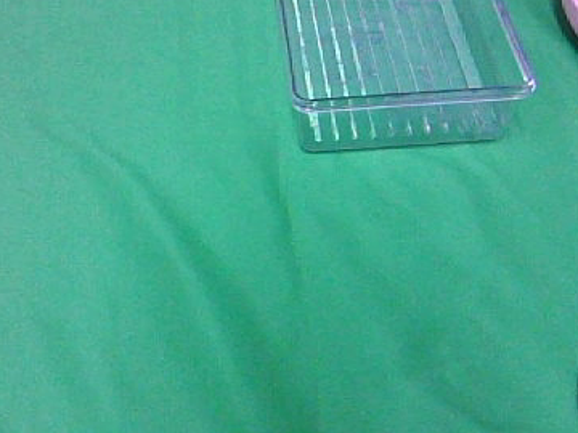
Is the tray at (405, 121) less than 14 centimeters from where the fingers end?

No

